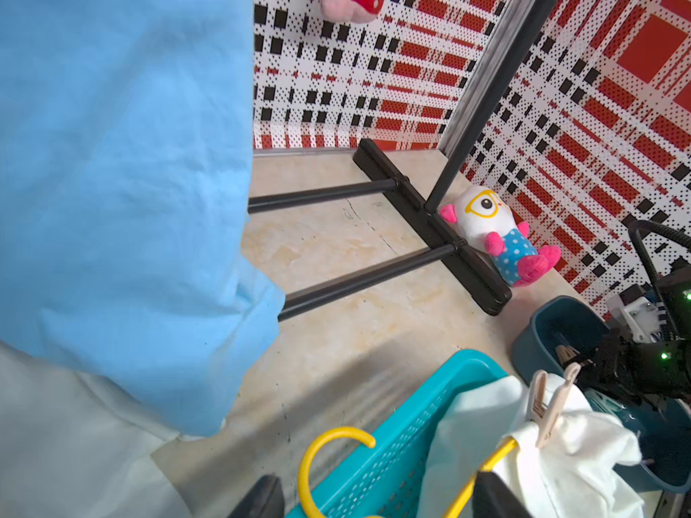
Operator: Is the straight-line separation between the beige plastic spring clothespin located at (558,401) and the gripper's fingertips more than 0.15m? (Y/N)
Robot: Y
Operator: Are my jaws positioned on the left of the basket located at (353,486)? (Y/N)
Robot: N
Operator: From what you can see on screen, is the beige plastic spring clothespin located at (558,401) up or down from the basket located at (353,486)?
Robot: up
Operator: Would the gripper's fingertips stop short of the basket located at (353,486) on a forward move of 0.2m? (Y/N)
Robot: N
